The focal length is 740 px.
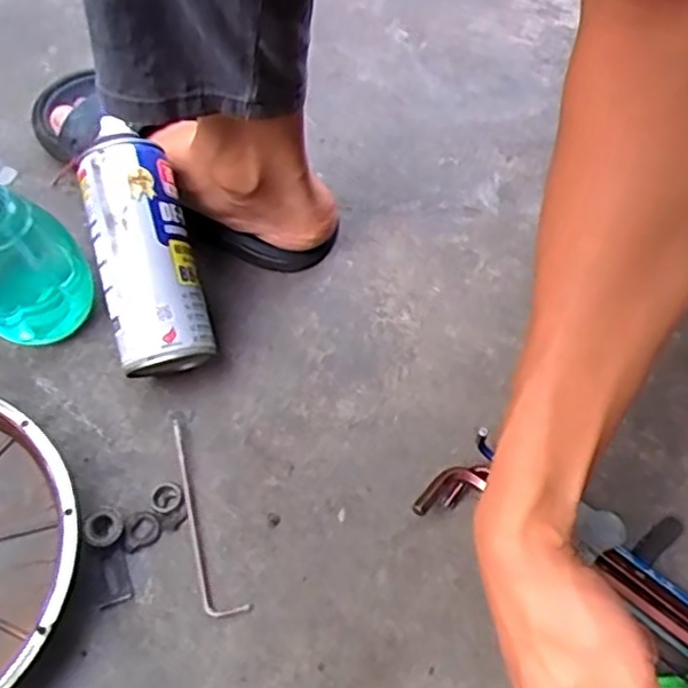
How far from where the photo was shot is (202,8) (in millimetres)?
369

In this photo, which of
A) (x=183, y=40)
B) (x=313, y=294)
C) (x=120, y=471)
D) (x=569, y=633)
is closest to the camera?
(x=569, y=633)

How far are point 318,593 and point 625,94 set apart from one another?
34.7 centimetres

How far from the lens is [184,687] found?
0.450 m

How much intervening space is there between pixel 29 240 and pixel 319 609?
306 millimetres

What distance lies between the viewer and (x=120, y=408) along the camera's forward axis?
530mm

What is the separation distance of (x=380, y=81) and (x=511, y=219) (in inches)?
7.33

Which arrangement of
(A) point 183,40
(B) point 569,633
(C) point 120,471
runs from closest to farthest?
1. (B) point 569,633
2. (A) point 183,40
3. (C) point 120,471

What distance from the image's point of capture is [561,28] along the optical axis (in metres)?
0.733

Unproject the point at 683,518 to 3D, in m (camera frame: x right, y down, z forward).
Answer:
(0.238, 0.122, 0.511)

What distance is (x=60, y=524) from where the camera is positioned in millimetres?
452

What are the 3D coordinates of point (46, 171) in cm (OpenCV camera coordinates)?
(-25.4, -14.7, 63.3)

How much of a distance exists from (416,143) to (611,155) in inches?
14.63

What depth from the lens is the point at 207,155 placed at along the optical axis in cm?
50.8

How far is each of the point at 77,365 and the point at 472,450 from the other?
11.70 inches

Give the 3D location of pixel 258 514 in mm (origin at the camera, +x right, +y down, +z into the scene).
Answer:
(-59, 116, 502)

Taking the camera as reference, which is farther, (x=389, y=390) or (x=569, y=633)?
(x=389, y=390)

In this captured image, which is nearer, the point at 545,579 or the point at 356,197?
the point at 545,579

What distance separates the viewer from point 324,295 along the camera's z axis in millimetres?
586

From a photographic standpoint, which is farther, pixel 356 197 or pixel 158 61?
pixel 356 197

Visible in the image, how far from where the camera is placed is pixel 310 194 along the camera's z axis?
537mm

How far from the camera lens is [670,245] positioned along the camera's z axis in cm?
30.9

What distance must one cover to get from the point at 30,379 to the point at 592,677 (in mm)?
422
